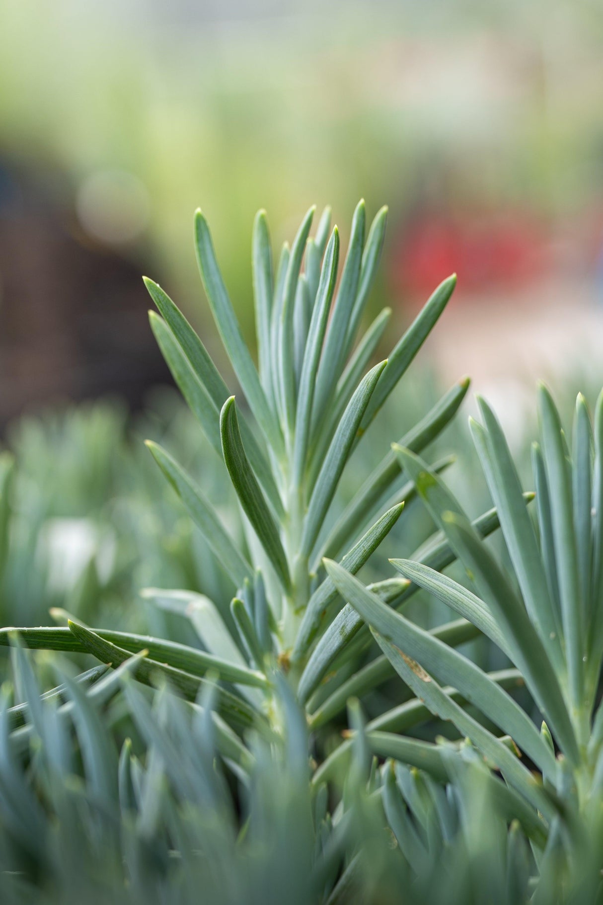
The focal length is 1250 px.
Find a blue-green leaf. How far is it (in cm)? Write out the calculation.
Pixel: (234, 335)
Edge pixels: (196, 212), (277, 454)
Size in pixels = sqrt((277 - 196)^2 + (454 - 212)^2) = 255 px
Physical size: about 5.2 cm
Distance from the camera = focal length * physical size / size in pixels = 1250 * 5.2 / 255 = 25.5 cm
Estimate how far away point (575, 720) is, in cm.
24.0
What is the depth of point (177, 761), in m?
0.237
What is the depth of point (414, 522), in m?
0.283
